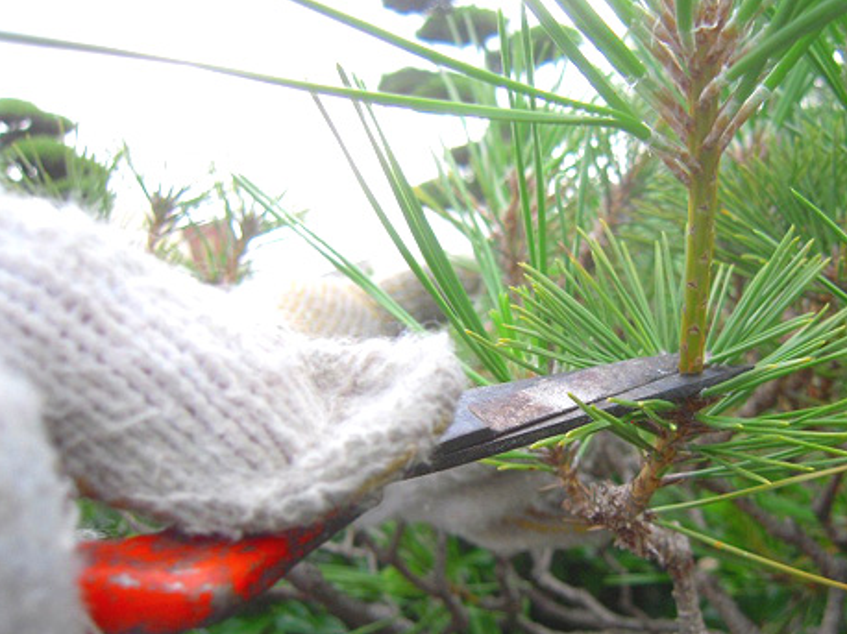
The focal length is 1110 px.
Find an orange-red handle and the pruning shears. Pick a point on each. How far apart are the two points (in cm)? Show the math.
Orange-red handle: at (184, 577), depth: about 21.5 cm
Pruning shears: at (257, 560), depth: about 22.3 cm
Difference across the image: about 1.2 cm
Depth difference = 22.3 - 21.5 = 0.8 cm
Distance = sqrt(difference across the image^2 + depth difference^2) = sqrt(1.2^2 + 0.8^2) = 1.4 cm
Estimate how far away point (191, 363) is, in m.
0.224
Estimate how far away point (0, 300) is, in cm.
20.5
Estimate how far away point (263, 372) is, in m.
0.235
